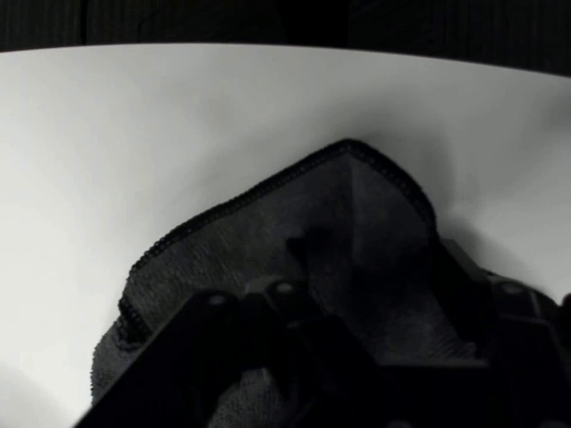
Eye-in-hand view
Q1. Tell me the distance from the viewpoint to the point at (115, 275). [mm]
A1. ~220 mm

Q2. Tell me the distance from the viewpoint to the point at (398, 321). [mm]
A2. ~173 mm

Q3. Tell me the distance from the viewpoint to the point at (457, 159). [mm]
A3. ~203 mm

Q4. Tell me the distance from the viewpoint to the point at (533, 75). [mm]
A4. ~201 mm

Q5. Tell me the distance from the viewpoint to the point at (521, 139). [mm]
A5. ~200 mm

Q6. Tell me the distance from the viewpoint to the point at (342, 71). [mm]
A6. ~211 mm

